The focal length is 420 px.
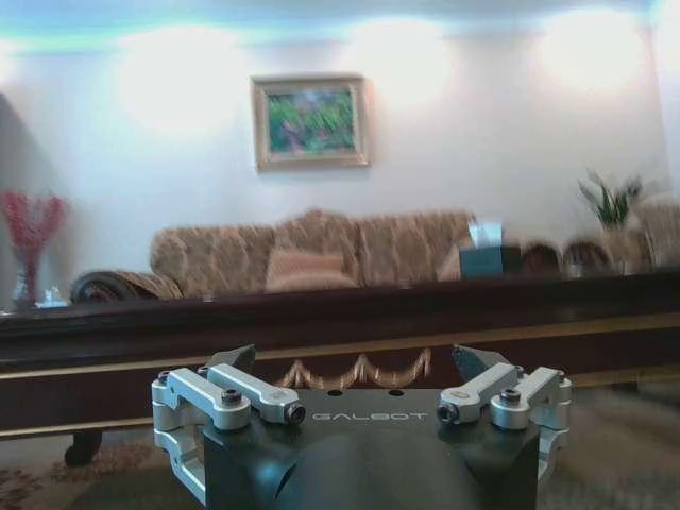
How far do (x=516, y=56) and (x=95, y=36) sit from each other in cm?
308.0

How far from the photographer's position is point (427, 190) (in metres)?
2.952

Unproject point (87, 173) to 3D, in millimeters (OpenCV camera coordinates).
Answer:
(-1710, -588, 2855)

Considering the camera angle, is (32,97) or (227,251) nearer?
(227,251)

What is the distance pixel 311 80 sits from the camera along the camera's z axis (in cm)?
297.3

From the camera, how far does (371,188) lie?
294.0 cm

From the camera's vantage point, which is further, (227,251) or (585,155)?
(585,155)

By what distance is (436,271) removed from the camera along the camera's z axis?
2492mm

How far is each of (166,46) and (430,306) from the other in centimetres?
310.0

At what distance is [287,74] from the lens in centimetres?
298.6

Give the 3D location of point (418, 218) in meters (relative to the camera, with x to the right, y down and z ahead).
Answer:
(0.529, -0.256, 2.650)

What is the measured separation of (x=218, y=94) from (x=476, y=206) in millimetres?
2006

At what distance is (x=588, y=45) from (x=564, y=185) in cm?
112.2

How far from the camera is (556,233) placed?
9.706 feet

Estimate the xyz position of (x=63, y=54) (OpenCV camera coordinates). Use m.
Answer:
(-1.929, -1.451, 2.924)

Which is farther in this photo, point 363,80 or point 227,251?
point 363,80

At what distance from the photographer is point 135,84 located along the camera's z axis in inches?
115.40

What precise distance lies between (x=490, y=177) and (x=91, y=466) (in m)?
2.812

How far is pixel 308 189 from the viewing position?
9.589 ft

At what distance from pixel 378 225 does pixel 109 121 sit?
202.1cm

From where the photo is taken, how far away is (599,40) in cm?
312.8
